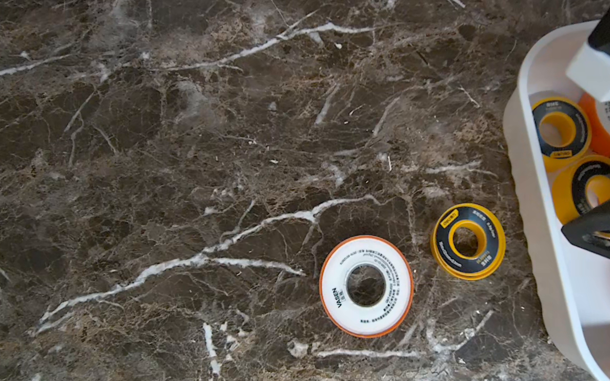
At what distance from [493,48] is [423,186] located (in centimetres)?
14.2

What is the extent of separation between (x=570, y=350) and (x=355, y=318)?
147mm

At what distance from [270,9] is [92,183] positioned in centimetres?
22.7

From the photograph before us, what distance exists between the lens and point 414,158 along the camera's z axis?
0.303 meters

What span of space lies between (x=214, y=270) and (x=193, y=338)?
0.054 meters

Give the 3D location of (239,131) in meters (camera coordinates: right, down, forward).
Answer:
(-0.058, -0.050, 0.337)

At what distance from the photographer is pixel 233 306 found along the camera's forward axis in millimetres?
301

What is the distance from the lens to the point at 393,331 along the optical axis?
274 millimetres

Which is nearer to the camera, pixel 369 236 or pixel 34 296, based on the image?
pixel 369 236

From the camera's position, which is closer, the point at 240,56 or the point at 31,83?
the point at 240,56

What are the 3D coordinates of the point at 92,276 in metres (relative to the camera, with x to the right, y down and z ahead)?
(-0.181, 0.071, 0.328)

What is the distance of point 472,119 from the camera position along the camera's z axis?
303 mm

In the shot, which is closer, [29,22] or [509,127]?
[509,127]

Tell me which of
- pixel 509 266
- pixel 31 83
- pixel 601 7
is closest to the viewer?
pixel 509 266

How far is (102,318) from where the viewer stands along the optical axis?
318mm

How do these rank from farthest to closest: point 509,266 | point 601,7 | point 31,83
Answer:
point 31,83 > point 601,7 > point 509,266

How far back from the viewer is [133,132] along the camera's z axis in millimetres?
354

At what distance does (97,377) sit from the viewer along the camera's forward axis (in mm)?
307

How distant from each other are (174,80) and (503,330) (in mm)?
359

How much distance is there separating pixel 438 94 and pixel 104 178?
31.2 centimetres

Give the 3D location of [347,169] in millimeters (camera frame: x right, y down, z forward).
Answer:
(39, -17, 311)

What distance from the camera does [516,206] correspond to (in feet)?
0.918

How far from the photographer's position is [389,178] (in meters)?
0.303
